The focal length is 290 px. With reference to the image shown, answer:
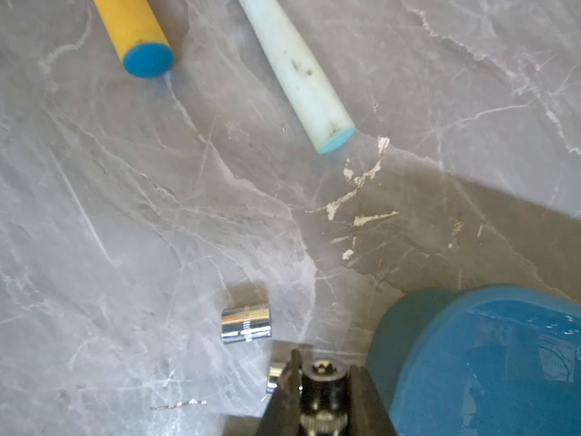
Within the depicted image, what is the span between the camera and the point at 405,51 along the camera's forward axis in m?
0.180

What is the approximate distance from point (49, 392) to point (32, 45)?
0.560 feet

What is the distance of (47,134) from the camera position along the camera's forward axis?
167mm

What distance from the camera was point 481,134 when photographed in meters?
0.180

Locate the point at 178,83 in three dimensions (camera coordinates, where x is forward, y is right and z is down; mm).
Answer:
(172, -62, -71)

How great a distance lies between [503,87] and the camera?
0.599ft

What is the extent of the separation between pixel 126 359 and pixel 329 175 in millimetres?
147

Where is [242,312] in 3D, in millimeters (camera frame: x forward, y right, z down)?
(167, -26, 51)

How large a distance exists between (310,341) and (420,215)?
9.9 cm

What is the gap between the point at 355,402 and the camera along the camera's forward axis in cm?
7.3

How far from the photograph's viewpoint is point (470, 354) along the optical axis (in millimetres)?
169

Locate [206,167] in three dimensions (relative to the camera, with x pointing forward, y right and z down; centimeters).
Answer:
(17.1, -4.7, -2.7)

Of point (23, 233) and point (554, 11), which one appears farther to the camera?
point (554, 11)

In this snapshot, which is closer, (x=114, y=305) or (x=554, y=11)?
(x=114, y=305)

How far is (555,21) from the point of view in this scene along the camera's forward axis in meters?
0.188

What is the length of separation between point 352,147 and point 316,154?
0.91 inches

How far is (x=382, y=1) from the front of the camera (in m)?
0.181

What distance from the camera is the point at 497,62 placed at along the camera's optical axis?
0.601 ft

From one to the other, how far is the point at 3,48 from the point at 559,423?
1.269 ft

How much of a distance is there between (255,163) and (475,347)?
0.173 meters
